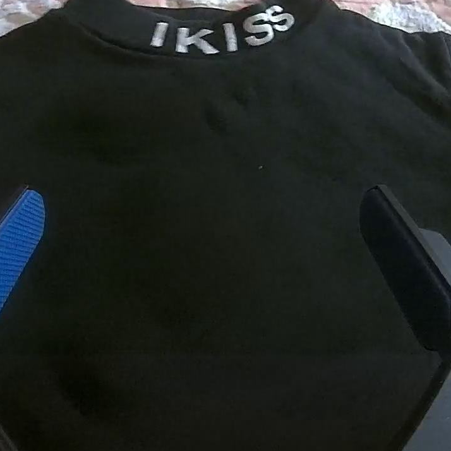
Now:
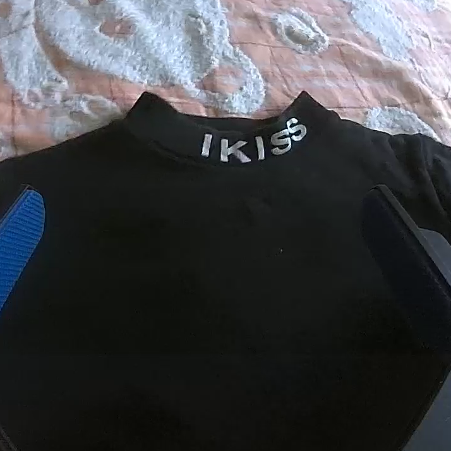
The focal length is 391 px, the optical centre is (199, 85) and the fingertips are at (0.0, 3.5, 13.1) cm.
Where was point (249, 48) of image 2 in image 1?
out of view
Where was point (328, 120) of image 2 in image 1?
[321, 8]
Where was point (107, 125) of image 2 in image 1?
[40, 18]
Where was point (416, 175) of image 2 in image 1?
[444, 79]
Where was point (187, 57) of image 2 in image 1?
out of view
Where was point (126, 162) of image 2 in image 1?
[56, 56]
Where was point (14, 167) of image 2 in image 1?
out of view
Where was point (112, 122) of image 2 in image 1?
[46, 14]
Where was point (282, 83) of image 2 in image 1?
out of view
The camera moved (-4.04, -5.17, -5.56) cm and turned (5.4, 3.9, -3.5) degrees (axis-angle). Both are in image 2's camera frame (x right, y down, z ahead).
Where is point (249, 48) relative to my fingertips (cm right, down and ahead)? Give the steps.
Match in image 1: out of view, so can't triangulate
Depth by eye ≈ 36.5 cm
Right of the camera = (x - centre x) × depth / focal length = (249 - 199) × 36.5 / 391 = 4.7 cm
Down from the camera = (y - centre y) × depth / focal length = (48 - 85) × 36.5 / 391 = -3.5 cm
Offset = (right, down, depth) - fingertips = (4.7, -3.5, 36.5) - (0.0, 3.5, 13.1) = (4.7, -7.0, 23.4) cm
Between the fingers? no
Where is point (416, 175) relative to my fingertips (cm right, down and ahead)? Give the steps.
Match in image 1: (444, 79)
Lens distortion: too large to triangulate
Depth by eye ≈ 29.5 cm
Right of the camera ≈ 18.9 cm
Down from the camera ≈ 7.9 cm
Offset = (right, down, depth) - fingertips = (18.9, 7.9, 29.5) - (0.0, 3.5, 13.1) = (18.9, 4.4, 16.4) cm
Between the fingers? no
